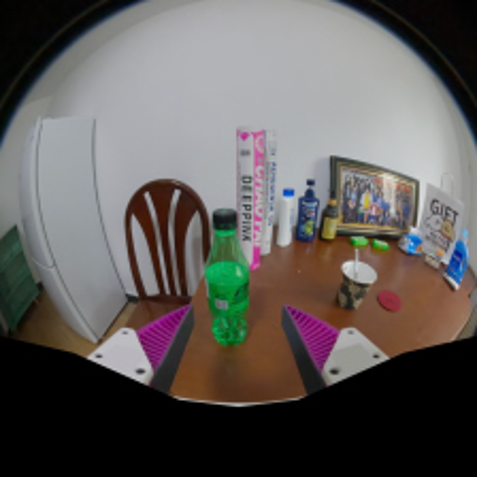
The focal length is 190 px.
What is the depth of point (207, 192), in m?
0.872
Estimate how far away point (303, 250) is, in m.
0.651
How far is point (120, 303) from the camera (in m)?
1.210
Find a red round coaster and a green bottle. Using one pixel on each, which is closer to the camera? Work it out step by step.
Red round coaster: pixel (386, 299), depth: about 37.1 cm
Green bottle: pixel (226, 271), depth: about 24.0 cm
Compare the depths: 24.0 < 37.1
Closer to the camera: green bottle
